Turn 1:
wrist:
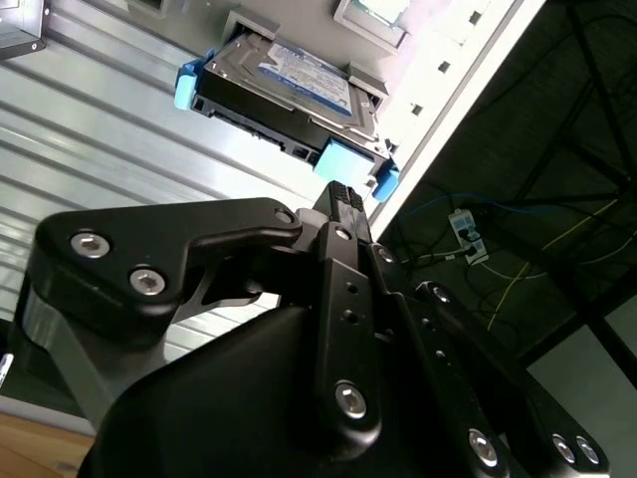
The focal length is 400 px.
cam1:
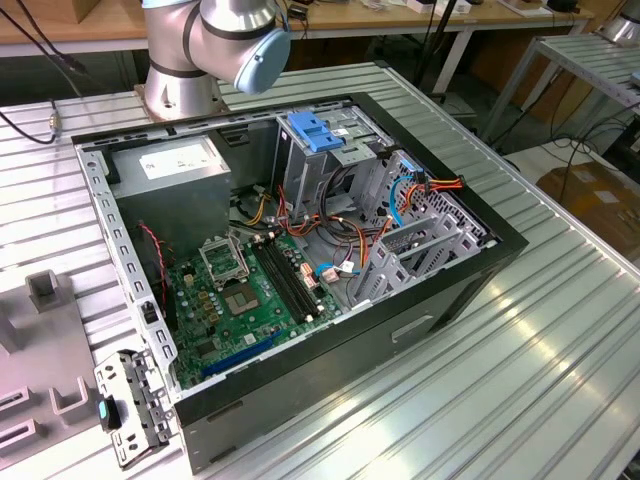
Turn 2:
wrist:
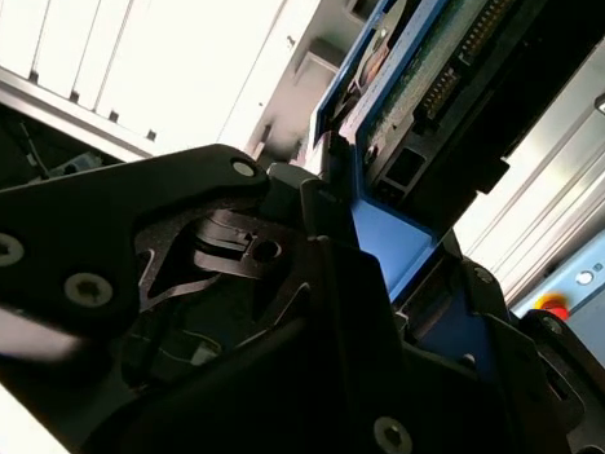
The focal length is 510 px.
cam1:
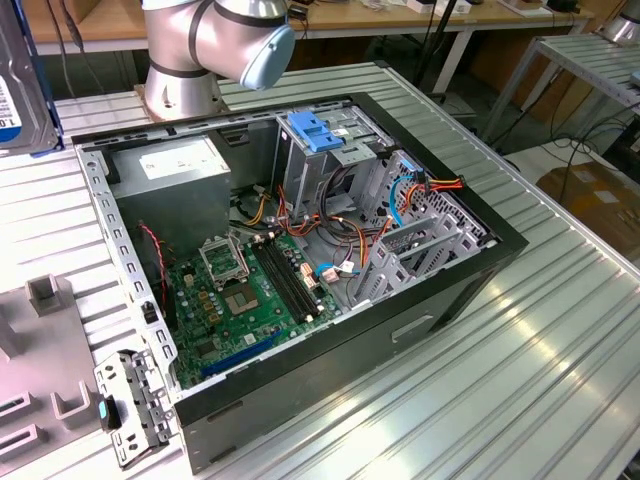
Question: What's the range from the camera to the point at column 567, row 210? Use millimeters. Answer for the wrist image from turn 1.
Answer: 1313 mm from the camera.

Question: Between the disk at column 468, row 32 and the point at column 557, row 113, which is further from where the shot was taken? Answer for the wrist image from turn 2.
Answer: I think the point at column 557, row 113.

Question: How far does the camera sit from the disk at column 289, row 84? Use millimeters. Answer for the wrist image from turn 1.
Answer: It's about 218 mm away.

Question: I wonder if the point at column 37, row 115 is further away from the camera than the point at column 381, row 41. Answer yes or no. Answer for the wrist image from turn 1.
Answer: Yes.

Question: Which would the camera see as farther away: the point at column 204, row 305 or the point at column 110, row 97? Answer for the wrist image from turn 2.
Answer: The point at column 204, row 305 is the farther one.

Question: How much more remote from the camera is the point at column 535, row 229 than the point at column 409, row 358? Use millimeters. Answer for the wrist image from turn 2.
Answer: It's 458 mm deeper.

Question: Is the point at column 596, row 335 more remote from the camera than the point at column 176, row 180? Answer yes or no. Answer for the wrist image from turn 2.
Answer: Yes.

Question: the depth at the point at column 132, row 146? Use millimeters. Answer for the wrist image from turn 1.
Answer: 369 mm from the camera.

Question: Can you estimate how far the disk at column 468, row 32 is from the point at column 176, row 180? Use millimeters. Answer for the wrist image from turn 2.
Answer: Around 77 mm, point to point.

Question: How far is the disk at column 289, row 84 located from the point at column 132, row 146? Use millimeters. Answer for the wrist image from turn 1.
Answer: About 219 mm.

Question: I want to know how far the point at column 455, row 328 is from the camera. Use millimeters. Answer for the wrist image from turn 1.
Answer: Looks like 109 mm.

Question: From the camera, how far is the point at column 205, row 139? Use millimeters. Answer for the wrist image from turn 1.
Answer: Depth: 364 mm.

